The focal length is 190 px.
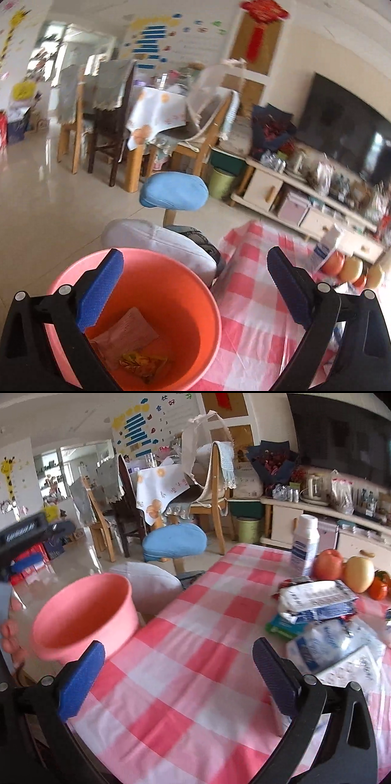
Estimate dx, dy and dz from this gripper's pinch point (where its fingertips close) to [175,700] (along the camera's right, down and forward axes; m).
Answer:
(-0.010, 0.096, 0.059)

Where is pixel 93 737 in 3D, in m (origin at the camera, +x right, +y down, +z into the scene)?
(-0.117, 0.180, 0.139)

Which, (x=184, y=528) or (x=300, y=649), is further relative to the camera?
(x=184, y=528)

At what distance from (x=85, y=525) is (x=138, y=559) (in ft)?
2.283

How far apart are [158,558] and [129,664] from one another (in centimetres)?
54.1

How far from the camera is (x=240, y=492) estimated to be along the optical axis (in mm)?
1401

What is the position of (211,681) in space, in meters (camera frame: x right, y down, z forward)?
(0.022, 0.114, 0.207)

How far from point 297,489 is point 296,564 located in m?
1.185

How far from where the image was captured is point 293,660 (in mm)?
192

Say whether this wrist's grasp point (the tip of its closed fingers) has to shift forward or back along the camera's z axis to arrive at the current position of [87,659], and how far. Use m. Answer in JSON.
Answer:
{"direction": "back", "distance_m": 0.046}

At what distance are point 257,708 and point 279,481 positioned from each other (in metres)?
1.496

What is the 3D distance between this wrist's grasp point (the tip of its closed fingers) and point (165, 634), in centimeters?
15.8

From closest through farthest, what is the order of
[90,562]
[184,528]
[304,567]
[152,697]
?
[152,697] → [304,567] → [184,528] → [90,562]

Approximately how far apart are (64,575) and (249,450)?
2230 mm

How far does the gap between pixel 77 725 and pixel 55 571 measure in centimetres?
239.0

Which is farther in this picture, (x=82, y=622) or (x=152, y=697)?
(x=82, y=622)

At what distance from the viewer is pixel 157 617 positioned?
31.6 centimetres

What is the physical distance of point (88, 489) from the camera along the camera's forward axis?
122.4 cm

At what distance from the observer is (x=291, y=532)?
1.234m

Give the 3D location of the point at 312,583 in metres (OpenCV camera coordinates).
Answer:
(0.179, -0.007, 0.240)

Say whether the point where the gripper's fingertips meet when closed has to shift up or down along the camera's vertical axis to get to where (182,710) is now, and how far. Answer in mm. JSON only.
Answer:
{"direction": "down", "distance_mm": 102}

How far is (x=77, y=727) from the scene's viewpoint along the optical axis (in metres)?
0.146

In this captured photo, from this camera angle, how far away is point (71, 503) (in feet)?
8.550

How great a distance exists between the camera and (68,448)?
97.76 inches

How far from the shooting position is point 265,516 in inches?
52.29

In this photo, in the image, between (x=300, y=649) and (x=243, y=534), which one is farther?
(x=243, y=534)

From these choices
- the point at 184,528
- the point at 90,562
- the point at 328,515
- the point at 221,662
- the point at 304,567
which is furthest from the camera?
the point at 90,562
